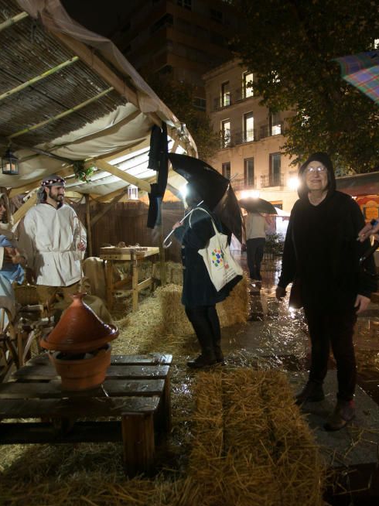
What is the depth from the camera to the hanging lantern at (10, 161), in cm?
485.5
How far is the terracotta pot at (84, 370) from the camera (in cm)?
202.0
